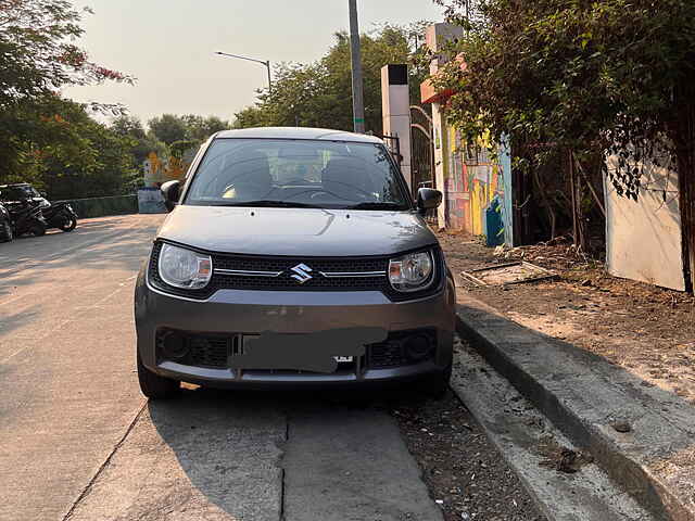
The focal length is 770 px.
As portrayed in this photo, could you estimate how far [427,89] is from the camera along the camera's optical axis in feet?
51.4

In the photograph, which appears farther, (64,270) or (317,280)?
(64,270)

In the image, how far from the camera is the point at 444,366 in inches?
171

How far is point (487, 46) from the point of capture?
21.4 feet

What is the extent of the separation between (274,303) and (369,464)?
0.92 meters

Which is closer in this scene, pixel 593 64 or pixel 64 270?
pixel 593 64

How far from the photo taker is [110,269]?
11.9 metres

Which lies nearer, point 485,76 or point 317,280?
point 317,280

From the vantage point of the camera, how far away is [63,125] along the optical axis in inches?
1118

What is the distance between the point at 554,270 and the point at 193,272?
18.1 feet

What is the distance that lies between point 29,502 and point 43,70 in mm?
26325

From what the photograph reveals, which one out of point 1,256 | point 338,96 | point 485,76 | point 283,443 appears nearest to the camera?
point 283,443

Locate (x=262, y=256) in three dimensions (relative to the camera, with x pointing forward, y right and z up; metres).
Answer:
(3.99, -0.44, 0.02)

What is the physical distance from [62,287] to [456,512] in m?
8.03

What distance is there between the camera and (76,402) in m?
4.66

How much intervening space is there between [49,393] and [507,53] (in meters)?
4.15

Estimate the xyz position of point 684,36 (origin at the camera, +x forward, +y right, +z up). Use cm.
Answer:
(489, 214, 143)

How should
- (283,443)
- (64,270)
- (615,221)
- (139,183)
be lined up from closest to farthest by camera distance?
(283,443)
(615,221)
(64,270)
(139,183)

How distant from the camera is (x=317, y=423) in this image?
4.23 metres

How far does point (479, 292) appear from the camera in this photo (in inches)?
305

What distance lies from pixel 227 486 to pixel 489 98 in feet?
14.6

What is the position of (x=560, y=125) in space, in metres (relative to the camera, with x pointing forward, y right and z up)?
(5.64, 1.57, 0.99)

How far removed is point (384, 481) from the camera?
11.4 feet
